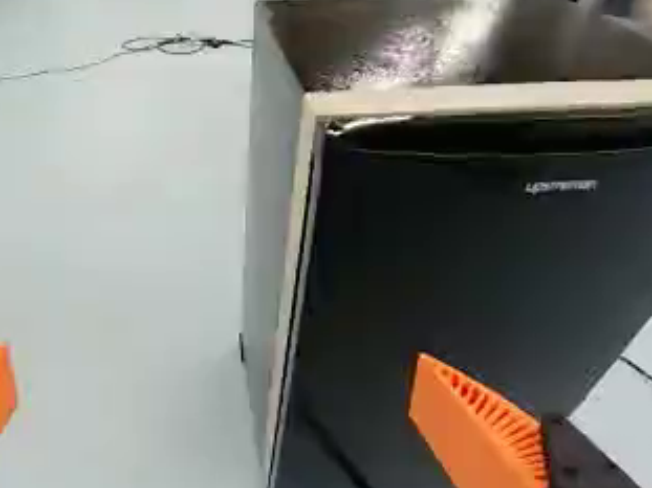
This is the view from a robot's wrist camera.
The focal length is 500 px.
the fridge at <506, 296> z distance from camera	63.3 centimetres
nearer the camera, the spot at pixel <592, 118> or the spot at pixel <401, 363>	the spot at pixel <592, 118>
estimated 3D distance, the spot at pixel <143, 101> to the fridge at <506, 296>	209.2 centimetres
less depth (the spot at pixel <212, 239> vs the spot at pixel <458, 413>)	the spot at pixel <458, 413>
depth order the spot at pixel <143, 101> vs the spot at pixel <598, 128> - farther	the spot at pixel <143, 101>
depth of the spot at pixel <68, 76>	242.1 centimetres
